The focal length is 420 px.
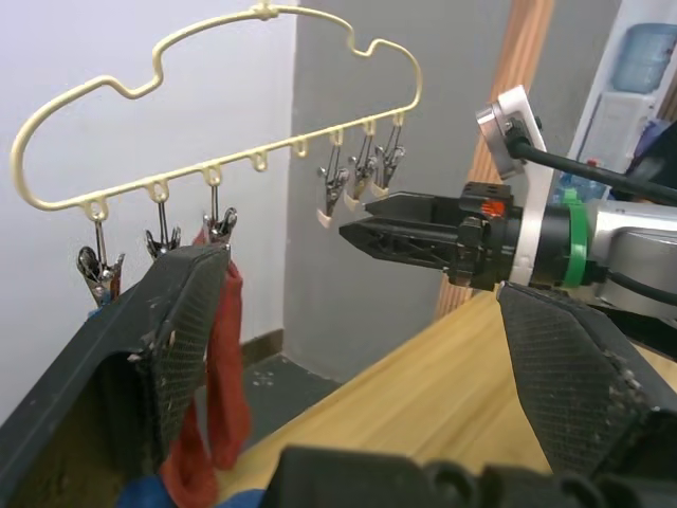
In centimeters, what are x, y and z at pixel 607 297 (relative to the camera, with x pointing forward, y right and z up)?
(20.8, 13.6, -2.1)

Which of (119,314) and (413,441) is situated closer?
(119,314)

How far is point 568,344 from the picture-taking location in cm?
7.5

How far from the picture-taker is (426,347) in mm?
531

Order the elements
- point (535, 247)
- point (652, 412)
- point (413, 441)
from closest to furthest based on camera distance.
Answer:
1. point (652, 412)
2. point (535, 247)
3. point (413, 441)

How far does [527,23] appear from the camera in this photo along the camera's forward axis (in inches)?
21.07

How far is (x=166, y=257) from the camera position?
8.2cm

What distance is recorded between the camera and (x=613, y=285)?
205 millimetres

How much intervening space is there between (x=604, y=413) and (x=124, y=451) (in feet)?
0.248

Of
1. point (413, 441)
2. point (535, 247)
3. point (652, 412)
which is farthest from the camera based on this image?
point (413, 441)

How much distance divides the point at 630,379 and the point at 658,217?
17.6cm

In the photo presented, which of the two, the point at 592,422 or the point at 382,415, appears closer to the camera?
the point at 592,422

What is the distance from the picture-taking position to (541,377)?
8.3 cm

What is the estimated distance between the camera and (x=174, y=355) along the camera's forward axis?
0.219ft

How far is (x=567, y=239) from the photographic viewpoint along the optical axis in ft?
0.682

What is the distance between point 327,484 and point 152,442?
0.116 ft

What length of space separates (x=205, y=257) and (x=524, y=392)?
74 millimetres

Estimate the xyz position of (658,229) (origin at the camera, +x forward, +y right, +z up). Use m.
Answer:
(0.194, 0.150, 0.013)

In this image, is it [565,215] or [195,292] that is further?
[565,215]

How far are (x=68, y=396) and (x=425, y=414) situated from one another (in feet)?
1.388

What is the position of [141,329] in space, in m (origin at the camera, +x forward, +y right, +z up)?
(0.062, -0.030, -0.011)

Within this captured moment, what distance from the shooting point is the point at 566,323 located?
0.077 meters

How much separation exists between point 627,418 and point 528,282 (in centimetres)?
16.4
